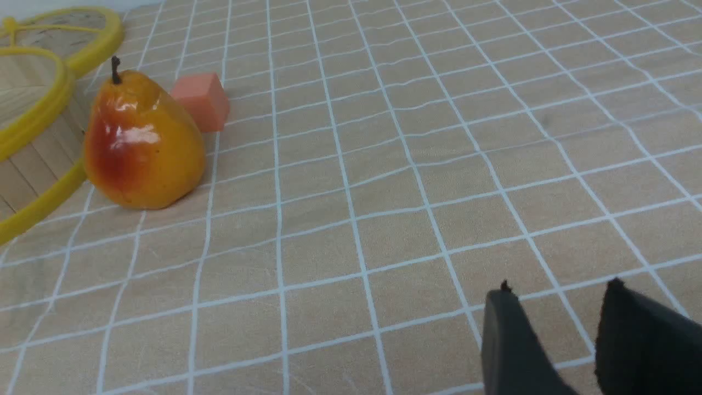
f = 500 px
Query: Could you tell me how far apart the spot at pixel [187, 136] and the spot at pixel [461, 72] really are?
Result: roughly 0.231 meters
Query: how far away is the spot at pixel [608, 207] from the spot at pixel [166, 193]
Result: It comes to 0.280 meters.
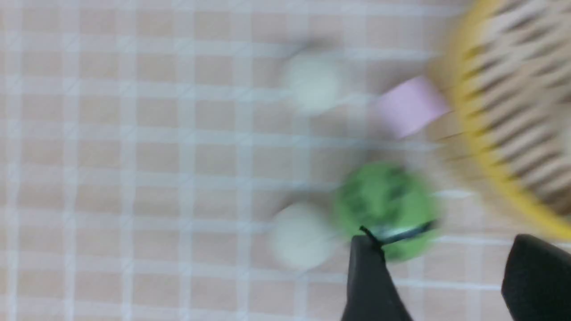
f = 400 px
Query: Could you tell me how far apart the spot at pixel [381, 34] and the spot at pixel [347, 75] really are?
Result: roughly 0.046 meters
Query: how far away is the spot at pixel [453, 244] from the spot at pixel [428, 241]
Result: It comes to 0.073 meters.
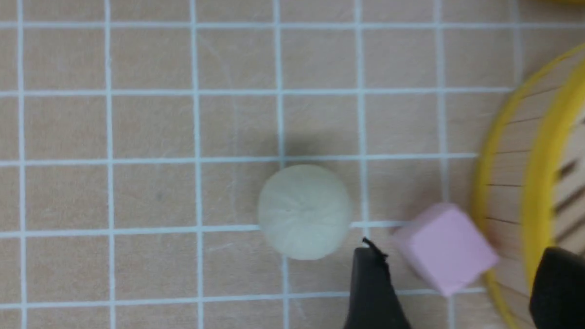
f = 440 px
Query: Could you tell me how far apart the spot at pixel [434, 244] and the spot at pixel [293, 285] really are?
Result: roughly 0.082 meters
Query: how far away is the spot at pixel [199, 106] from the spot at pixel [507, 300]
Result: It comes to 0.201 meters.
